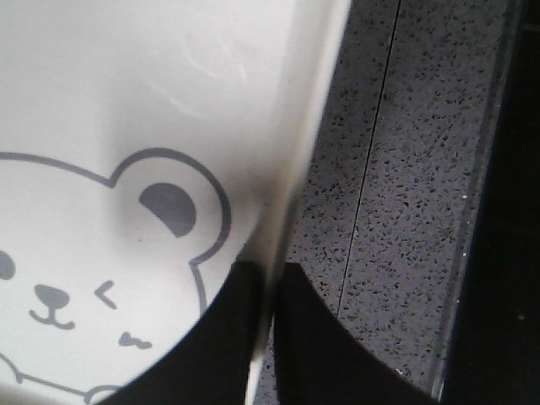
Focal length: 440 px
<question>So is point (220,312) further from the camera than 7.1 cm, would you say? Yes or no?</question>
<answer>yes</answer>
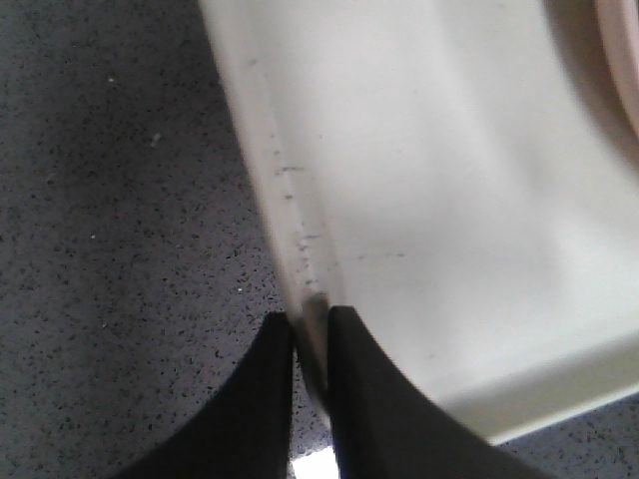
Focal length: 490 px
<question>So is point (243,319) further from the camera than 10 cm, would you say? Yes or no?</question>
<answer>yes</answer>
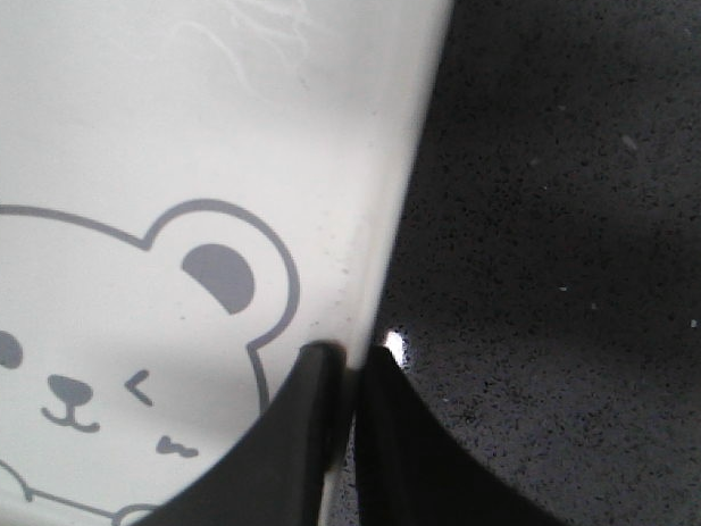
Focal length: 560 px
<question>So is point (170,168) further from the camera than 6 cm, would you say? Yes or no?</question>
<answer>yes</answer>
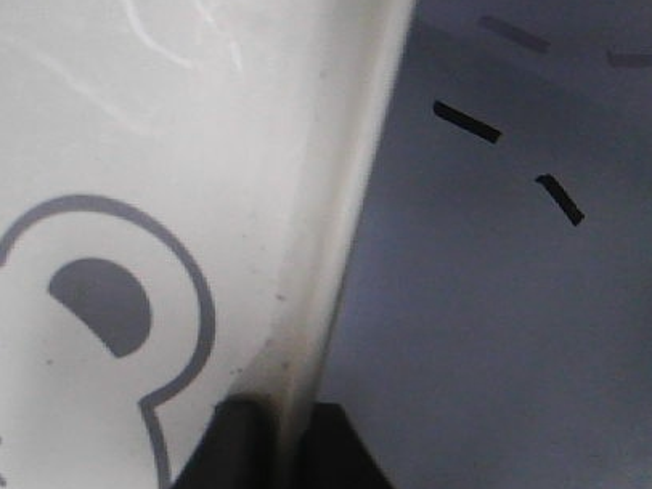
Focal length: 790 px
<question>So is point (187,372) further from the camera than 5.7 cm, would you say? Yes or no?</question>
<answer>yes</answer>
